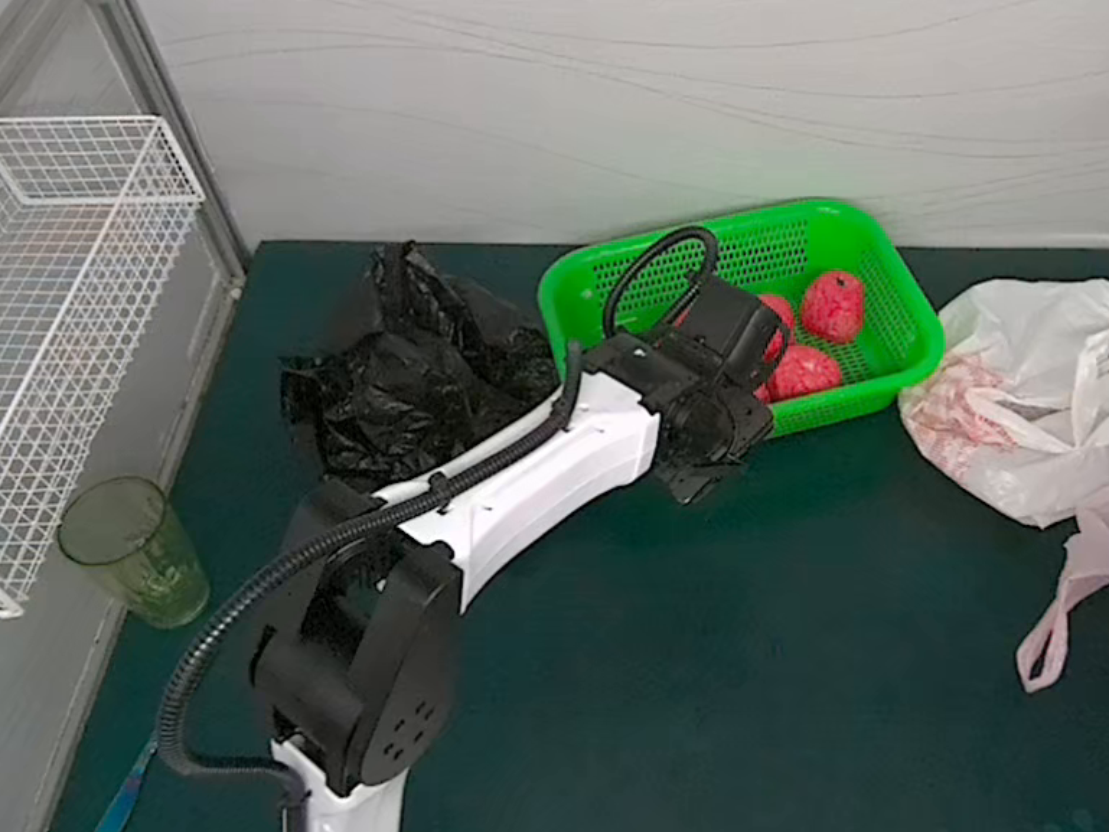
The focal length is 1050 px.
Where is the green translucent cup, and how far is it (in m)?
(124, 524), 0.857 m
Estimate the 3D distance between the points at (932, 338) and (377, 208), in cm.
65.2
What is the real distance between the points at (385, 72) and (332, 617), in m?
0.697
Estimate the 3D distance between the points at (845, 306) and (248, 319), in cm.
67.6
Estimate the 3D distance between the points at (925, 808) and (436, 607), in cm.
50.4
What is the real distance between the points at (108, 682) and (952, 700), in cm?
72.4
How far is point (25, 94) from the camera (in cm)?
84.0
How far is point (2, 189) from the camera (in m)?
0.814
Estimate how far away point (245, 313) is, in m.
1.213
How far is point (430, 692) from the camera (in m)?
0.516
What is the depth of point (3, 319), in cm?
75.0
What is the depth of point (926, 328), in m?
1.075
